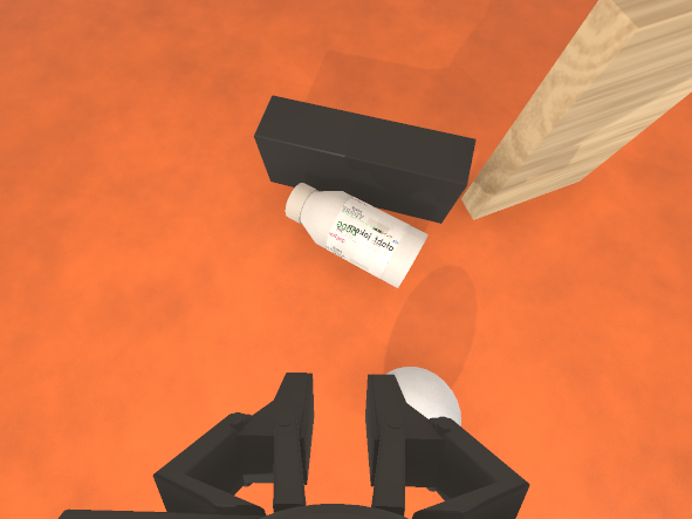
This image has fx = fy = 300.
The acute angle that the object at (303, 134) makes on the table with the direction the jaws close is 15 deg.
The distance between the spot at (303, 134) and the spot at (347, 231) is 7.9 cm.
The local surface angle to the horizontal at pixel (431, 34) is 0 deg.
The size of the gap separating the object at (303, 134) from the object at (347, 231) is 1.0 cm.
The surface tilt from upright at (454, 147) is 90 deg.
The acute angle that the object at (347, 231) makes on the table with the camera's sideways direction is 30 deg.
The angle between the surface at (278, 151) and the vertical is 0 deg.
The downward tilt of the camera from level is 69 deg.
